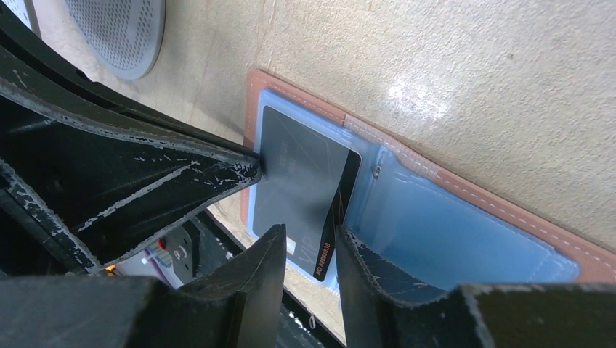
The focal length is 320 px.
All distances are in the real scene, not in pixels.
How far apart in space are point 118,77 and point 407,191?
275 mm

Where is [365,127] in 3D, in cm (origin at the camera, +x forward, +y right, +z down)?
(12.7, 2.0, -2.0)

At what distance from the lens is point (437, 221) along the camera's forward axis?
0.117 meters

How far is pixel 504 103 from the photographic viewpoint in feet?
0.301

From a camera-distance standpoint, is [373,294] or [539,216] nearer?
[373,294]

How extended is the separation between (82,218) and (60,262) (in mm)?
19

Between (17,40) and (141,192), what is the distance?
0.208 feet

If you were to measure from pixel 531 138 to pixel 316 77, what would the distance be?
8.1cm

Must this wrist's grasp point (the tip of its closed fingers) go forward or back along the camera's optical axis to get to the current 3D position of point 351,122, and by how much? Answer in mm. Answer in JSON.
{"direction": "back", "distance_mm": 18}

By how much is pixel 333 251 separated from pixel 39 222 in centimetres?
11.8

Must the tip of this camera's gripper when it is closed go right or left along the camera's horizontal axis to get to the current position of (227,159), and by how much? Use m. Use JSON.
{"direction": "left", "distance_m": 0.038}

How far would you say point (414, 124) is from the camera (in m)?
0.113

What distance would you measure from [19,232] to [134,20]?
0.536 ft

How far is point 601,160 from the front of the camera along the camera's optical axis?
0.082m

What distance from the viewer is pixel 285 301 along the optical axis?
0.230 metres

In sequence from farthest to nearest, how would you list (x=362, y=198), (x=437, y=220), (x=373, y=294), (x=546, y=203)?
(x=362, y=198) → (x=437, y=220) → (x=546, y=203) → (x=373, y=294)

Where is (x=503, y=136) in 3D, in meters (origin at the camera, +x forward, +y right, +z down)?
(0.095, 0.057, -0.013)

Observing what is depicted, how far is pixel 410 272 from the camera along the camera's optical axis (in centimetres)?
13.3

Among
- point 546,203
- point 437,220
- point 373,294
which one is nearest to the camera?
point 373,294

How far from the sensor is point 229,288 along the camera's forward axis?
2.82 inches

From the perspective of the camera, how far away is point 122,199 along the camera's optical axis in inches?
4.85

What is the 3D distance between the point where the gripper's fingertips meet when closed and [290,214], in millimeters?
24

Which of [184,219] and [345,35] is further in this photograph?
[184,219]

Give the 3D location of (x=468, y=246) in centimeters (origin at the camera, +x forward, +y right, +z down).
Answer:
(11.2, 5.5, 2.4)

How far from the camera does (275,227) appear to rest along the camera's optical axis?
0.439ft

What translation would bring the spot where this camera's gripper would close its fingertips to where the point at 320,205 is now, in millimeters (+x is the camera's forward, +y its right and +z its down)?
(4, 5, -13)

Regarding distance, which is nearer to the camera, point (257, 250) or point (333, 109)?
point (257, 250)
